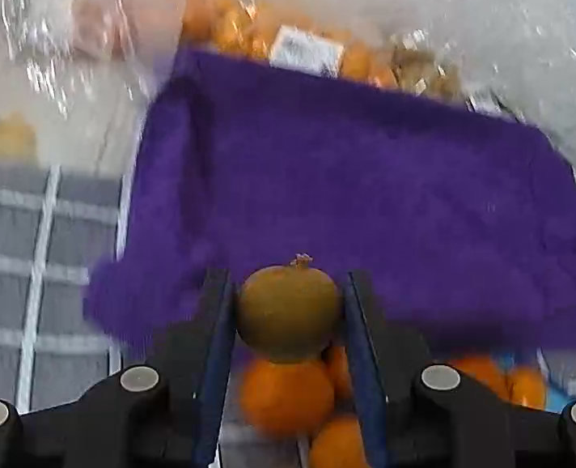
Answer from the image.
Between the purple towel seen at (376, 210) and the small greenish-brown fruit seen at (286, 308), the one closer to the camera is the small greenish-brown fruit.
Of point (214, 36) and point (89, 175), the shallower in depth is point (89, 175).
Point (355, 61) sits 41.2 centimetres from the camera.
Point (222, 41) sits 40.0 centimetres from the camera.
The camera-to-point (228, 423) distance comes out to 21.5 centimetres.
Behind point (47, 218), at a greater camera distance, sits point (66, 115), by 4.8 centimetres.
